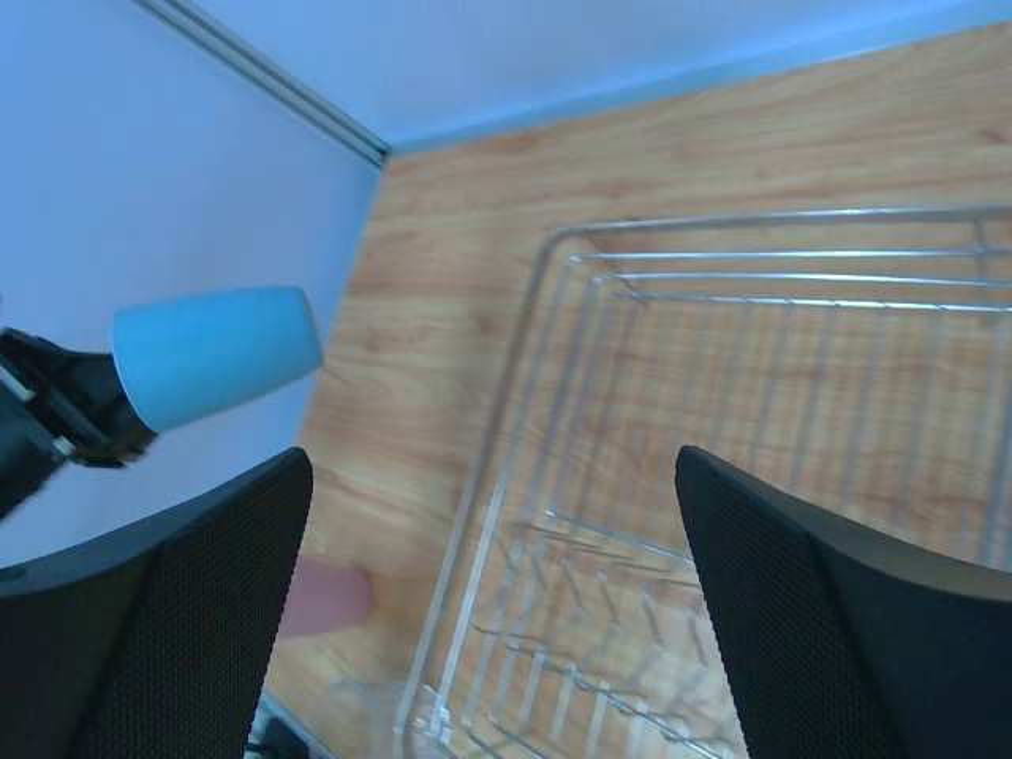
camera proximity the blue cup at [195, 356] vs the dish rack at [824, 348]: the blue cup
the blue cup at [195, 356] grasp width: 7.0 centimetres
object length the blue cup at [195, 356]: 10.8 centimetres
